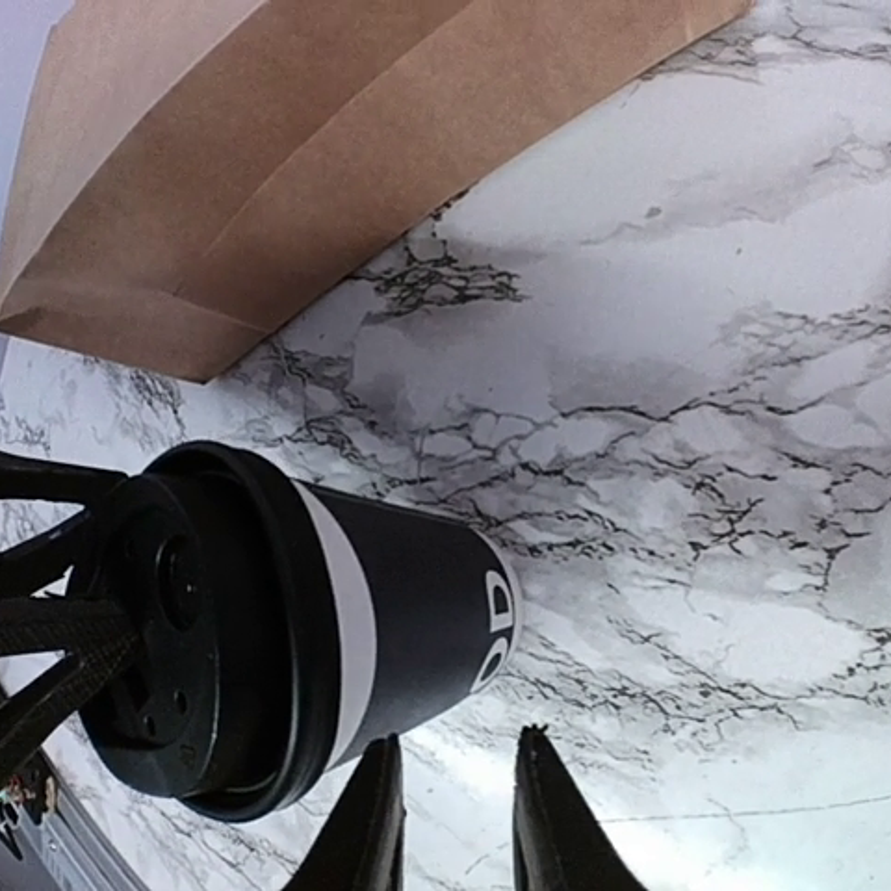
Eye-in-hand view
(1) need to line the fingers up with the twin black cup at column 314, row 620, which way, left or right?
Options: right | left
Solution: left
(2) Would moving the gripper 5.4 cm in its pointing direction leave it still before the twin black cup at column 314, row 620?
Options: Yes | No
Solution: No
